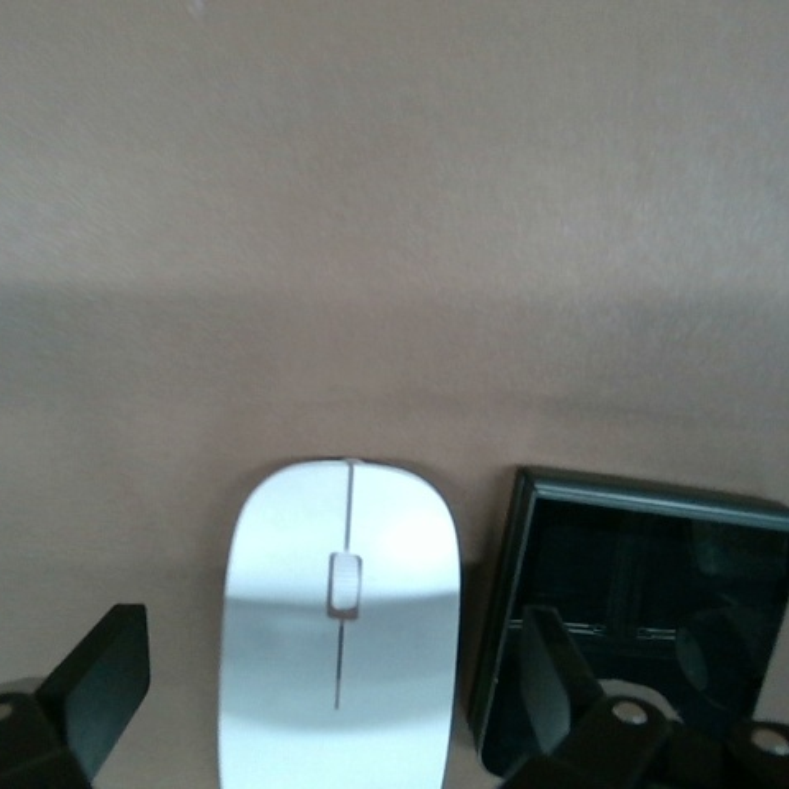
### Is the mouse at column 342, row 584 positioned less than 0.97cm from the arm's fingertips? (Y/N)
N.

